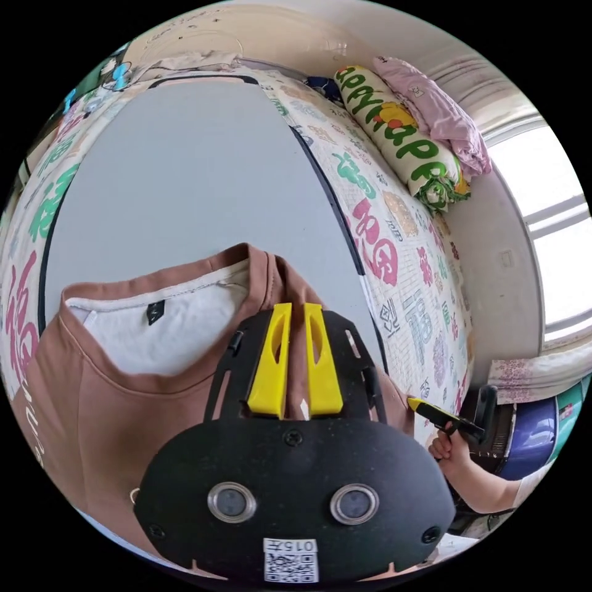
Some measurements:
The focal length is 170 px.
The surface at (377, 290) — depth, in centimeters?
32.1
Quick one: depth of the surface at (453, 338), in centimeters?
61.9
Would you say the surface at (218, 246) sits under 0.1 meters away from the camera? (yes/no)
No.
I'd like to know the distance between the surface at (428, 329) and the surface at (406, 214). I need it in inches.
17.3
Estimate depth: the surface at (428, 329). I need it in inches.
17.6
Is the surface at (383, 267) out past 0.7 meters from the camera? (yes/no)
No.
